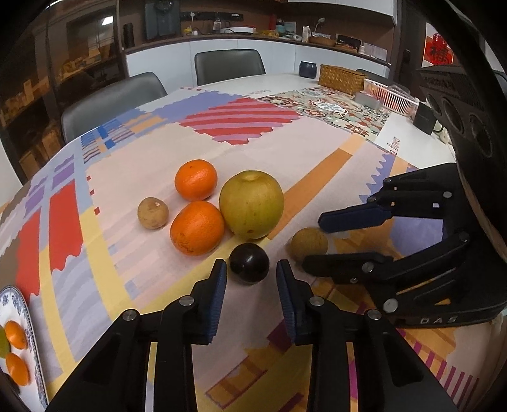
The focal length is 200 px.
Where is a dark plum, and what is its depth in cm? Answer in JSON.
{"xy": [249, 263], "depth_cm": 11.8}
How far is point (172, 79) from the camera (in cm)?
84.4
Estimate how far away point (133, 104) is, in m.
0.453
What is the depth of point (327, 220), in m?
0.146
